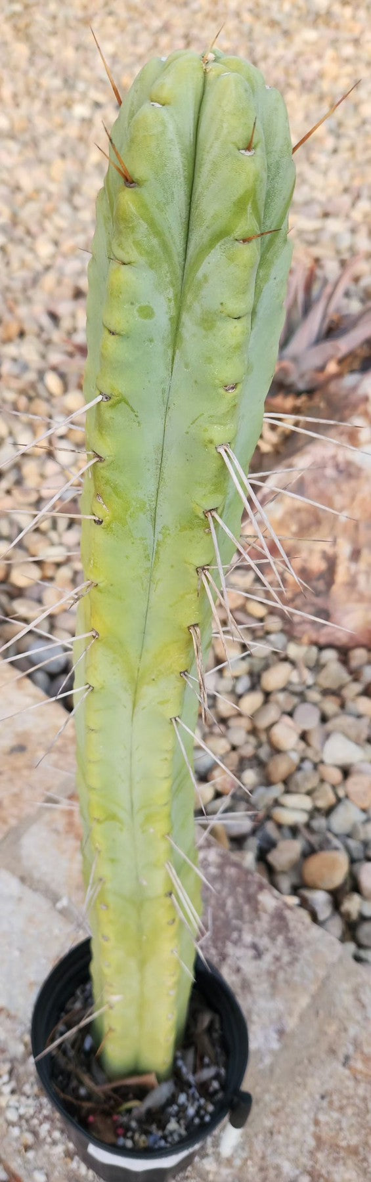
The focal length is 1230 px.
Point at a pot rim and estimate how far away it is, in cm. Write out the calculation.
Location: (217, 1004)
Edge pixels: (33, 1008), (239, 1093)
Size in pixels = sqrt((239 - 33)^2 + (1093 - 1008)^2) = 223 px
True size ≈ 14.5 cm
Distance = focal length * true size / size in pixels = 1230 * 14.5 / 223 = 80.0 cm
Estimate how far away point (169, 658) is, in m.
0.616
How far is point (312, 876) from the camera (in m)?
1.085
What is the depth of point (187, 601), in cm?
59.4
